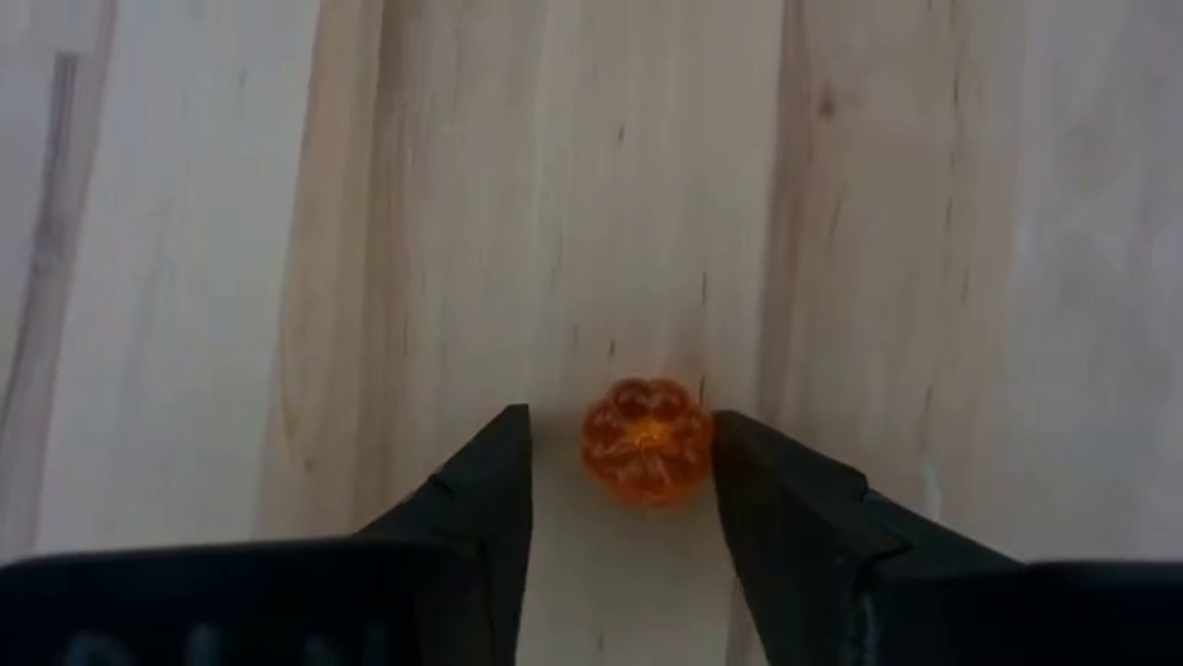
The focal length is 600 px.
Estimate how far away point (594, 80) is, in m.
0.118
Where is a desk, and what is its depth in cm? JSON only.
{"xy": [220, 278], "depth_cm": 11.9}
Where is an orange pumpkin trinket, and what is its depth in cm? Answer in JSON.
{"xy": [644, 441], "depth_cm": 10.3}
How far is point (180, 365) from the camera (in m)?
0.118
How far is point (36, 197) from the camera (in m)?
0.121
